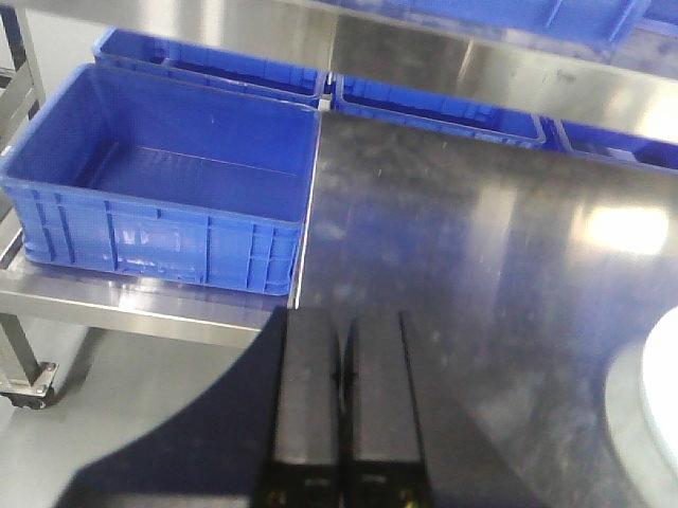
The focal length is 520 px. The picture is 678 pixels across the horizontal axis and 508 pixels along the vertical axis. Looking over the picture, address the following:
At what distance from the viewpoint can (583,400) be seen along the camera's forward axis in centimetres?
33.8

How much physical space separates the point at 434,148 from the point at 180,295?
48.6cm

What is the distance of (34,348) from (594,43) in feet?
3.783

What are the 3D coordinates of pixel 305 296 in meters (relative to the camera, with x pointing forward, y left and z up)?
(0.354, 0.015, -0.043)

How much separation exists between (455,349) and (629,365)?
12.5cm

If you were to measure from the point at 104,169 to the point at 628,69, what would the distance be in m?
0.848

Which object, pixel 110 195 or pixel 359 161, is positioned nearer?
pixel 359 161

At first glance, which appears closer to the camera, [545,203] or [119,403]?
[545,203]

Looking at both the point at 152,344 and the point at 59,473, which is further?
the point at 152,344

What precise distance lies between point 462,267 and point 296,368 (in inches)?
12.77

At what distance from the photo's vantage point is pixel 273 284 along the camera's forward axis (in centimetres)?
82.7

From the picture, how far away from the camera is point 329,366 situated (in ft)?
0.323

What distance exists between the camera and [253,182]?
102.4 cm

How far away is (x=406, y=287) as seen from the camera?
0.377 metres

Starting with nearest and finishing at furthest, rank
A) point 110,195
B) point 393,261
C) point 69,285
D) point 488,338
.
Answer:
point 488,338 → point 393,261 → point 110,195 → point 69,285

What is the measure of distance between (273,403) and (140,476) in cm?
2.7

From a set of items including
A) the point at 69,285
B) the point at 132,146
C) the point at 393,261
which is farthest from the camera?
the point at 132,146

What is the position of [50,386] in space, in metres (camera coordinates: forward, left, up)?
(1.021, 0.536, -0.296)

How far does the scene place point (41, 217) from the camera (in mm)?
733

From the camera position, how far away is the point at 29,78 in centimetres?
134.0

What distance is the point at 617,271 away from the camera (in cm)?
42.7

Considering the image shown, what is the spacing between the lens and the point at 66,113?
855mm

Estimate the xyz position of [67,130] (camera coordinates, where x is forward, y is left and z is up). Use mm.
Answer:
(865, 427, 170)
